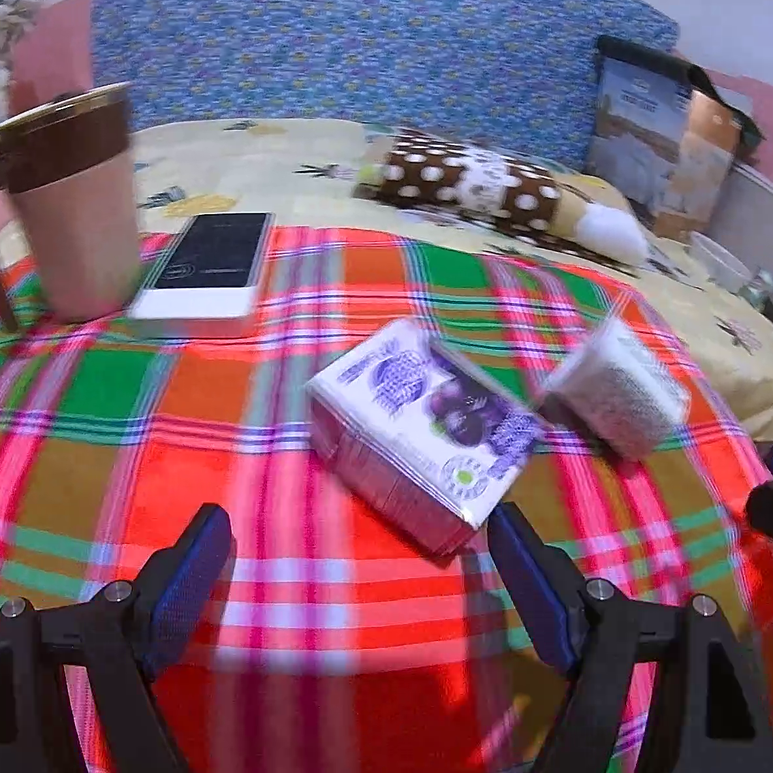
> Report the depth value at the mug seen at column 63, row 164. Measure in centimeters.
Approximately 12.7 centimeters.
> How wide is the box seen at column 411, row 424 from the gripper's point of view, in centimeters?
Approximately 6.6 centimeters.
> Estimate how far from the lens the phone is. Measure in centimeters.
Approximately 20.1 centimeters.
